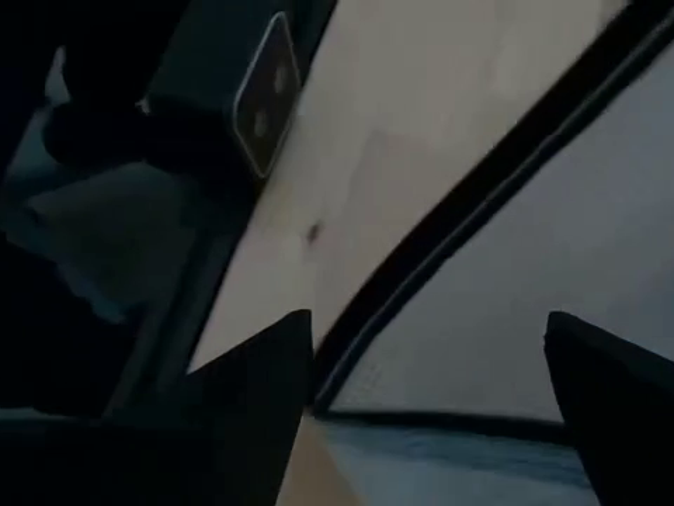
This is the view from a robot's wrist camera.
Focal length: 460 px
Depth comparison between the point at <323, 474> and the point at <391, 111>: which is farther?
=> The point at <391, 111>.
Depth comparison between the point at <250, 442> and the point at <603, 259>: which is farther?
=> The point at <603, 259>.
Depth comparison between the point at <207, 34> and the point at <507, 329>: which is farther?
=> The point at <507, 329>.
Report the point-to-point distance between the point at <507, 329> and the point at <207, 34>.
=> 0.142 metres.
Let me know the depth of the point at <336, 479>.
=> 0.154 metres.
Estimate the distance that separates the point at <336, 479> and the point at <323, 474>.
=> 0.005 metres.
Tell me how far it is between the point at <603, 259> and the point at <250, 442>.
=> 0.164 metres.
